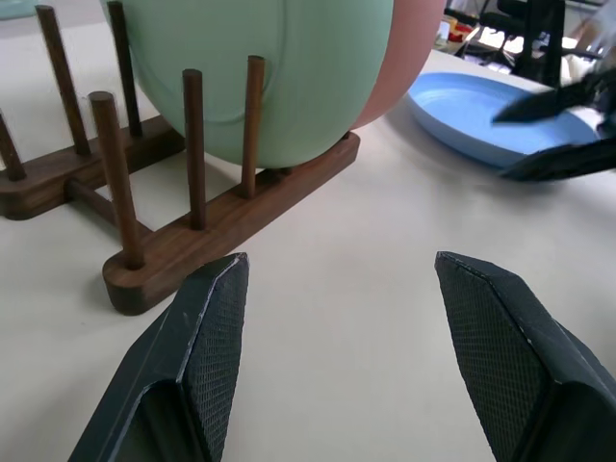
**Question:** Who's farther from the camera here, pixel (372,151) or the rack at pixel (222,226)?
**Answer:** Pixel (372,151).

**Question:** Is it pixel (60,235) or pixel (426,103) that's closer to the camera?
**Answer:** Pixel (60,235).

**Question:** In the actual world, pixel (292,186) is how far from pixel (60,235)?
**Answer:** 0.136 m.

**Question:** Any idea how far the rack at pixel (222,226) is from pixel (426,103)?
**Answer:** 0.309 m.

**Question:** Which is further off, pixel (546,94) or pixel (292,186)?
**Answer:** Pixel (546,94).

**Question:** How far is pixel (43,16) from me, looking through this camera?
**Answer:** 0.191 m.

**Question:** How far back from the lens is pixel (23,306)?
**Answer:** 0.167 m.

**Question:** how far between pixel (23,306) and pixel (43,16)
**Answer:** 0.146 m.

